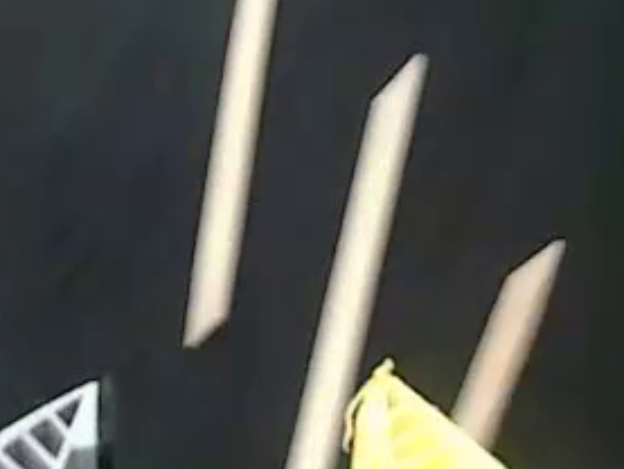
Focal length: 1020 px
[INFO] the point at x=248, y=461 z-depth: 0.266 m
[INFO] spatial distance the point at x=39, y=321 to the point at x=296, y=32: 0.112 m
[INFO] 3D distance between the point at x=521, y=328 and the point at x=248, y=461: 0.081 m
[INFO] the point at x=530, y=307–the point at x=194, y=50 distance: 0.118 m
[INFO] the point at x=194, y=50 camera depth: 0.296 m
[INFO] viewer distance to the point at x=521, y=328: 0.284 m
